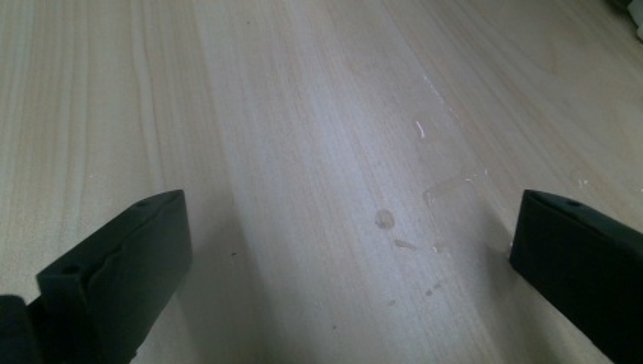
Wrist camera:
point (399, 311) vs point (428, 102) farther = point (428, 102)
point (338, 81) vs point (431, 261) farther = point (338, 81)
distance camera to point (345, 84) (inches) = 5.0
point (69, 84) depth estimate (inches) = 5.0
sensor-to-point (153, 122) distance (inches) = 4.6
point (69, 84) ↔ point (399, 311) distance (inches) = 5.7
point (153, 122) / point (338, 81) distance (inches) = 2.7
